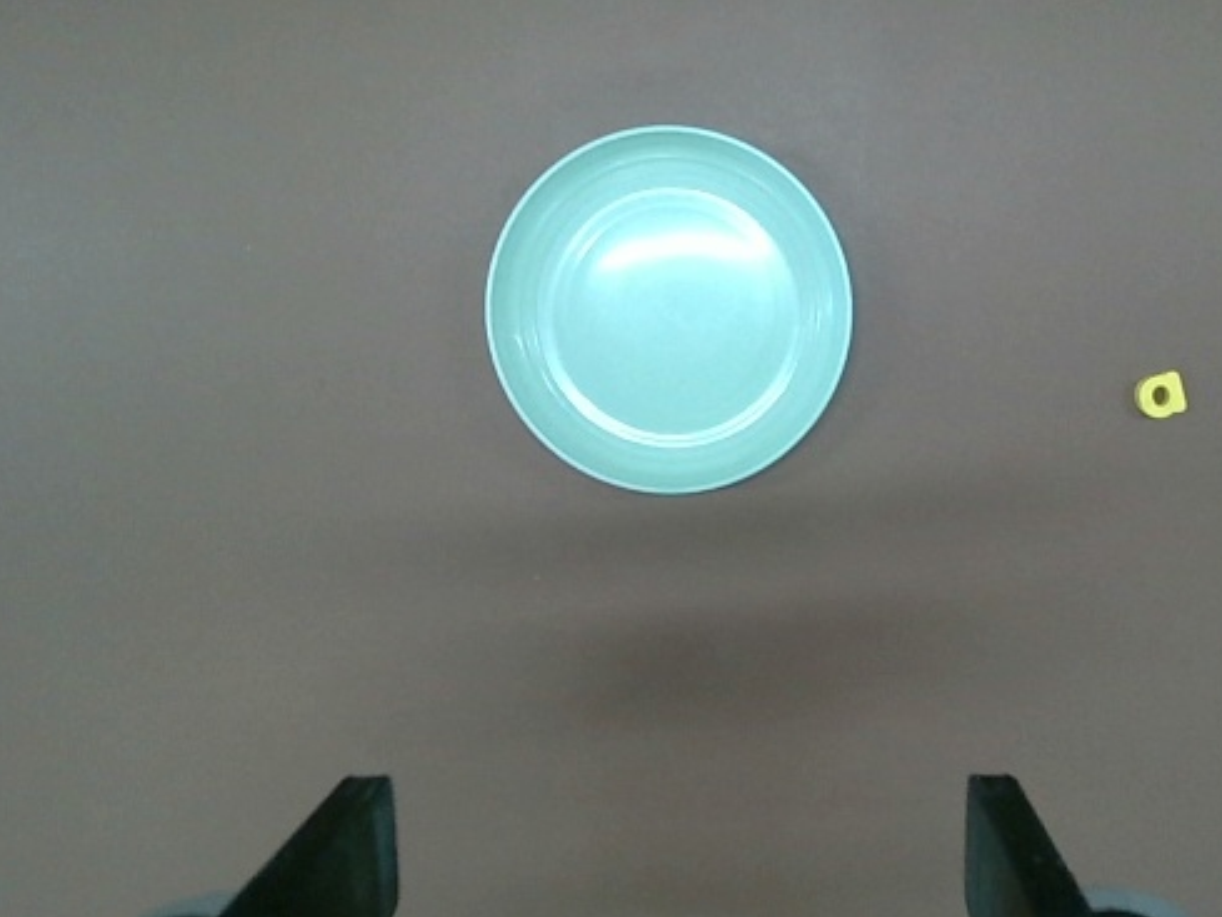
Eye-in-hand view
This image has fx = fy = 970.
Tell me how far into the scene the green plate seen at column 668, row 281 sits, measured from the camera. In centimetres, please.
I'd say 54.0 centimetres.
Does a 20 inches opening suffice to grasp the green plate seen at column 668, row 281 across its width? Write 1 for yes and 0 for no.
1
